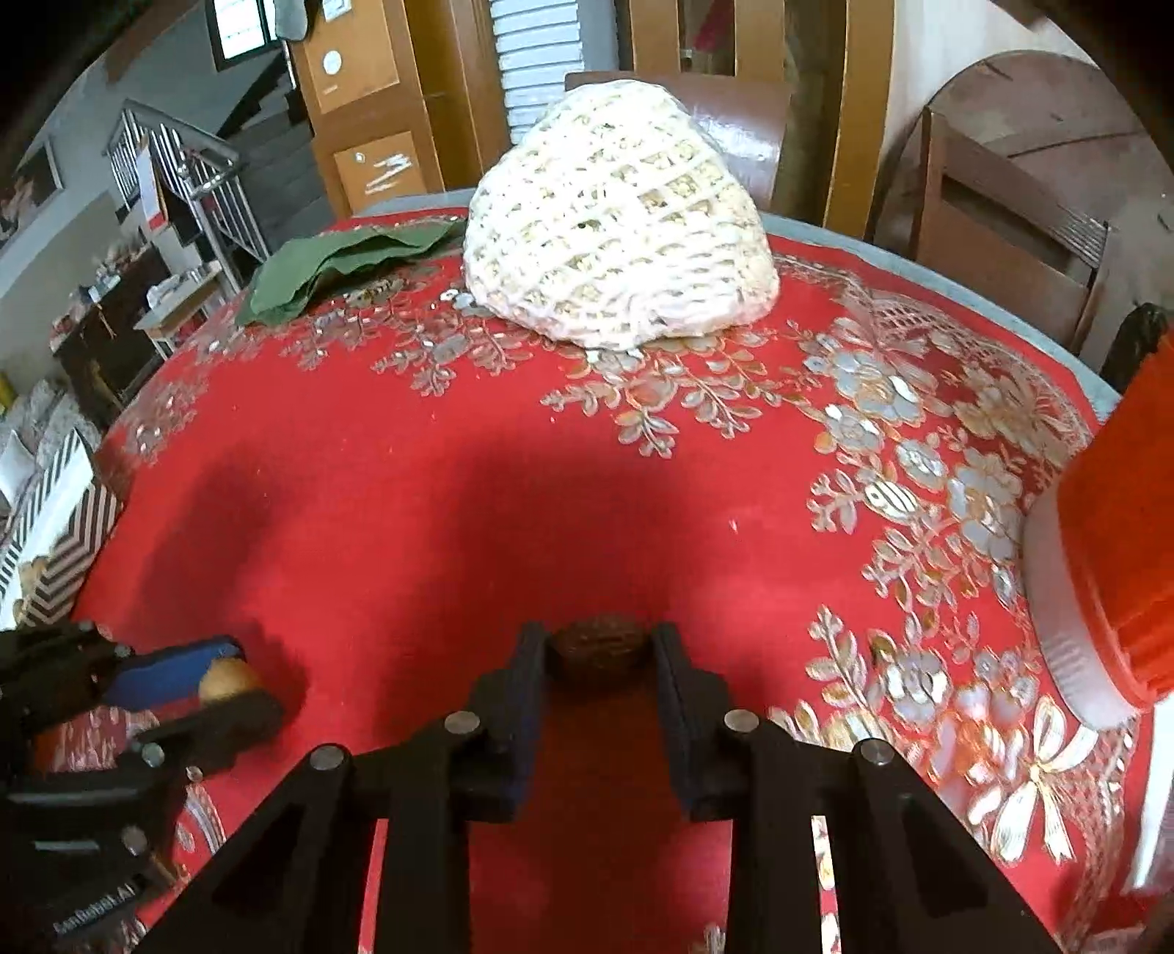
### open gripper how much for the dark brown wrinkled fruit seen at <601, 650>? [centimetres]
Somewhere near 2.4 centimetres.

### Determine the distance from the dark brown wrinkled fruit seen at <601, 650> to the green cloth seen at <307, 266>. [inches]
Roughly 14.2 inches in a straight line.

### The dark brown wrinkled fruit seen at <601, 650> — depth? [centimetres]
Roughly 11.1 centimetres from the viewpoint.

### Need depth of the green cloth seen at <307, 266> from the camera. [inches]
The camera is 10.5 inches from the green cloth seen at <307, 266>.

